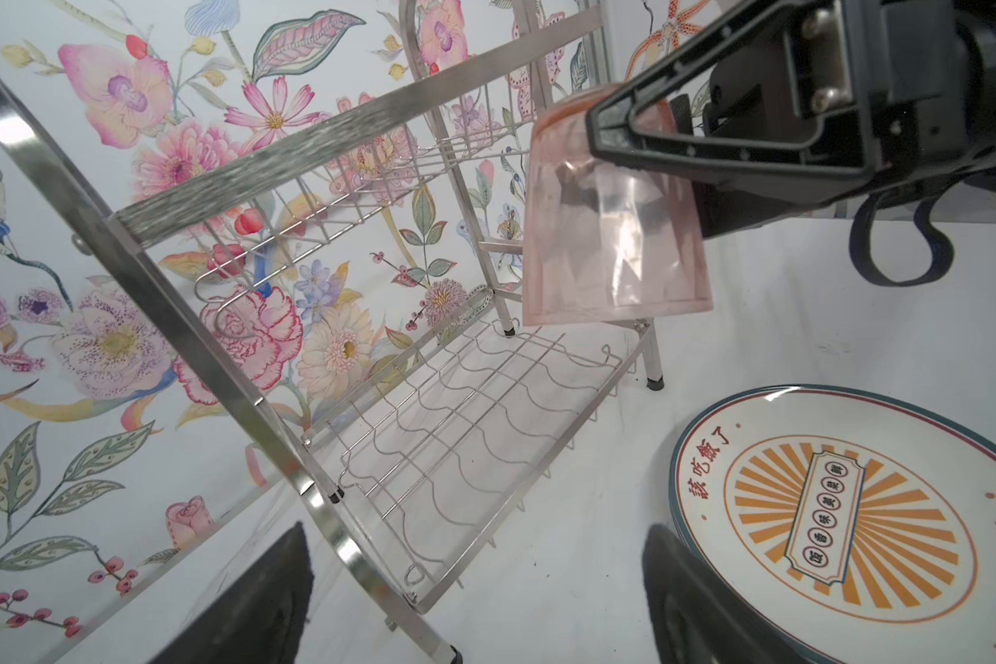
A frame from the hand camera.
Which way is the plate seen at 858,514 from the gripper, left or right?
right
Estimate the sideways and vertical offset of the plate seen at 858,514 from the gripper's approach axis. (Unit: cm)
25.8 cm right, then 13.6 cm down
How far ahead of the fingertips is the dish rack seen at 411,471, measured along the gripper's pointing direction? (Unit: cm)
~27.5 cm
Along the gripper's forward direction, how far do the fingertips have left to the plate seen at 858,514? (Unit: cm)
~11.8 cm
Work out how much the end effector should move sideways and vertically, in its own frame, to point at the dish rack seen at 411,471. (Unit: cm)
7.2 cm left, then 25.5 cm down
